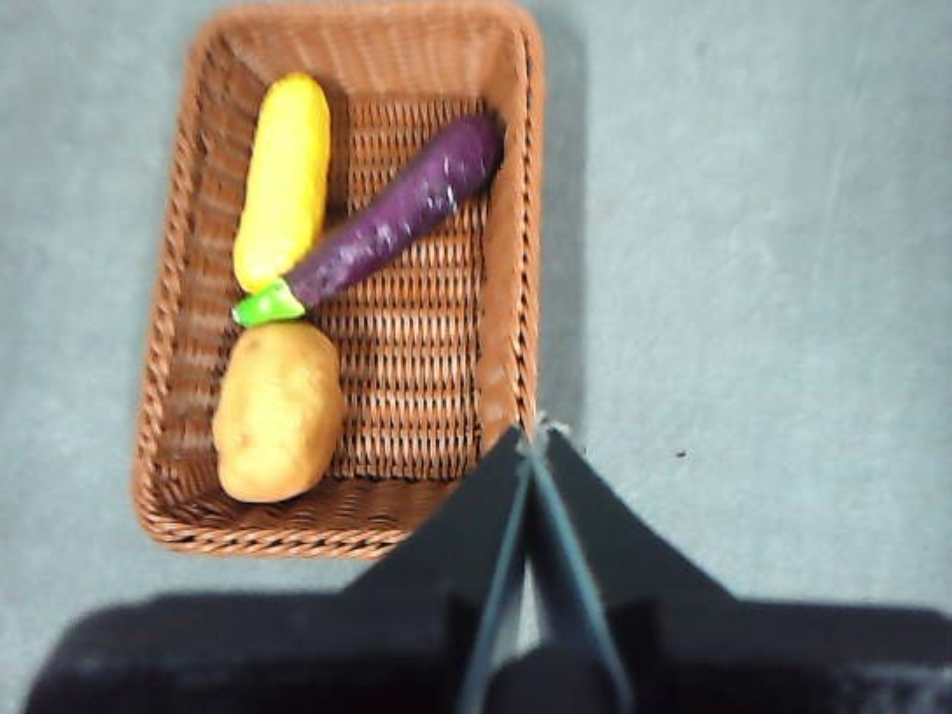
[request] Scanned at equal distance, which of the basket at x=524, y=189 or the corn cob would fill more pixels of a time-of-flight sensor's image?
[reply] the basket
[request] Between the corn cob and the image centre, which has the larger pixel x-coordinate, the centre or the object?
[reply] the centre
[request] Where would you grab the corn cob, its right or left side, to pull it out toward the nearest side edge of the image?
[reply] left
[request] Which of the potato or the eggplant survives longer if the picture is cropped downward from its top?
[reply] the potato
